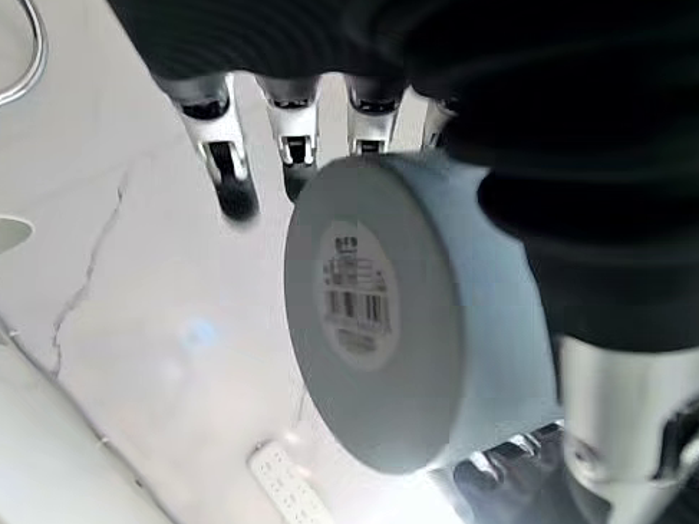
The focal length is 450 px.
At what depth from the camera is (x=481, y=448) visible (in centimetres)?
11.3

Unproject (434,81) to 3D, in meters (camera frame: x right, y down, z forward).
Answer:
(0.012, -0.025, 0.065)

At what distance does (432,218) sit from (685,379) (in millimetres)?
60

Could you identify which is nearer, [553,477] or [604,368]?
[604,368]

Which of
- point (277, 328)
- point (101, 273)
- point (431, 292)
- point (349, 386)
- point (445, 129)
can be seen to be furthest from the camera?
point (277, 328)

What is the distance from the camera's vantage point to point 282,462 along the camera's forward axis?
775 millimetres

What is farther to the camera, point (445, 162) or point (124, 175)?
point (124, 175)

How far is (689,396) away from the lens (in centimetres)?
7.9

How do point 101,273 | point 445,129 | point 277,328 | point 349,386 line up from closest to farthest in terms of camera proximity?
point 445,129 < point 349,386 < point 101,273 < point 277,328

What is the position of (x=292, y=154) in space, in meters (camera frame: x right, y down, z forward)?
(-0.020, -0.037, 0.162)

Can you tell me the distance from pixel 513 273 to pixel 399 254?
28 millimetres

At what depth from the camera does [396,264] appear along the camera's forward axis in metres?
0.12

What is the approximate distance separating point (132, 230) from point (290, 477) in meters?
0.50

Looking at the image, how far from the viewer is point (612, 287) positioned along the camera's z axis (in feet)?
0.21

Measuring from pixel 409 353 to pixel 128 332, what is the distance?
2.277 feet

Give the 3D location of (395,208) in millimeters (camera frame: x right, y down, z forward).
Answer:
(12, -13, 115)

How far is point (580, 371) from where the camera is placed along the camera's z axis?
8.4cm

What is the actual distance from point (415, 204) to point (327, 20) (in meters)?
0.05

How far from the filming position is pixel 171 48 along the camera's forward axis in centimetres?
8.3

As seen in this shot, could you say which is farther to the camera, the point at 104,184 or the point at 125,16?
the point at 104,184

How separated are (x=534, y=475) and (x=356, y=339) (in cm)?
9.3

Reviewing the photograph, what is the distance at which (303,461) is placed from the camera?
82.9cm

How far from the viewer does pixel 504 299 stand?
105 mm
